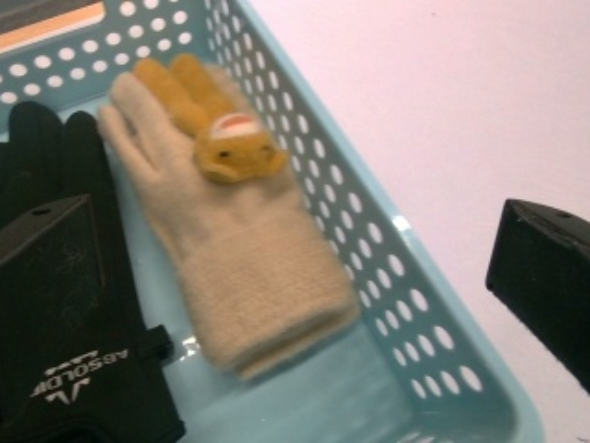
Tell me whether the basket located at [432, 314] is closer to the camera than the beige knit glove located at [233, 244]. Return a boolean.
True
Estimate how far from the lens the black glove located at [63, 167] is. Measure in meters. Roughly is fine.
Around 0.21 m.
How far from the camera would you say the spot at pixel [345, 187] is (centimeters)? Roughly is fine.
I'd say 17 cm.
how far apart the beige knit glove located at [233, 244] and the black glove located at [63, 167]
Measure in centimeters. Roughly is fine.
That's roughly 11 cm.
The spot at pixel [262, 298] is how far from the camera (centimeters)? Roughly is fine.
Looks like 17 cm.
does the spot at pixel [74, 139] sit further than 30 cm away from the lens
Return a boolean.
False
